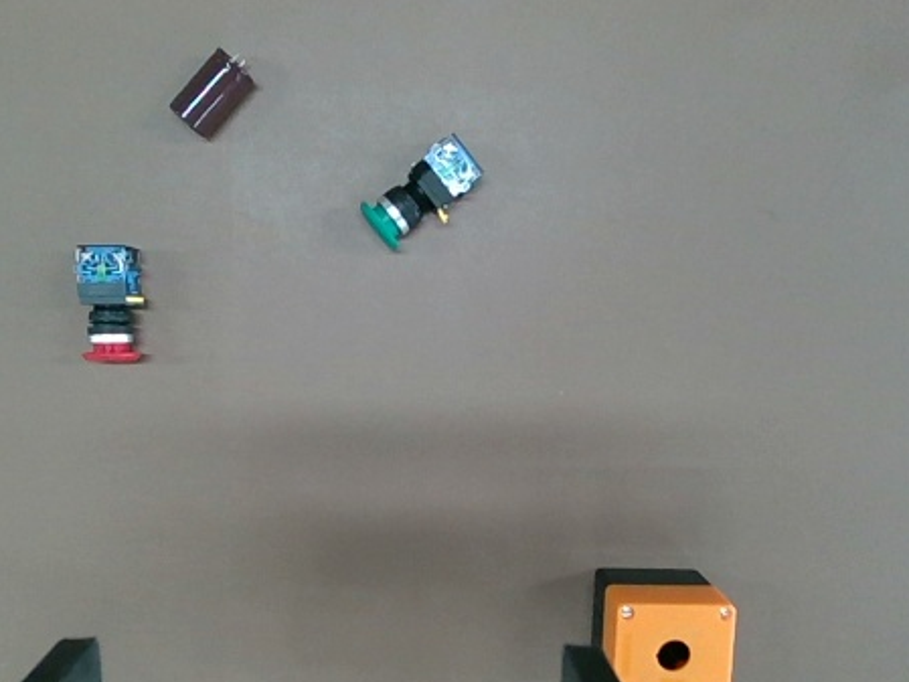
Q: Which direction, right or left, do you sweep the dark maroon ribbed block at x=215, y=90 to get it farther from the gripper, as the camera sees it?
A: left
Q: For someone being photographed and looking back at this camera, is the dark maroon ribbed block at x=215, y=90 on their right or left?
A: right
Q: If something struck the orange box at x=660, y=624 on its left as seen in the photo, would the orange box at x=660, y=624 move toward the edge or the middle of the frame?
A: the edge
